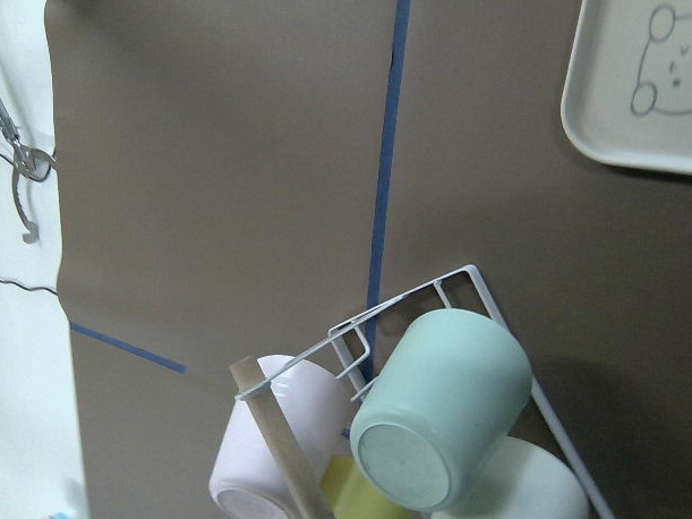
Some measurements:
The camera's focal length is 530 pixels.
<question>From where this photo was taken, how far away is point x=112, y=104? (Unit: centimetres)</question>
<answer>It's 52 cm away.</answer>
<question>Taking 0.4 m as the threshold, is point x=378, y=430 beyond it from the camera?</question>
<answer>No.</answer>
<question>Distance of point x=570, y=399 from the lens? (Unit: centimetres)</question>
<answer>It's roughly 35 cm from the lens.</answer>
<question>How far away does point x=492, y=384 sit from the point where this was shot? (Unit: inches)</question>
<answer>Looks like 10 in.</answer>
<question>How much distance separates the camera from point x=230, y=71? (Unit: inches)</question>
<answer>Somewhere near 17 in.</answer>
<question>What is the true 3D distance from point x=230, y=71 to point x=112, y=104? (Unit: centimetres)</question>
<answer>Estimated: 16 cm.</answer>
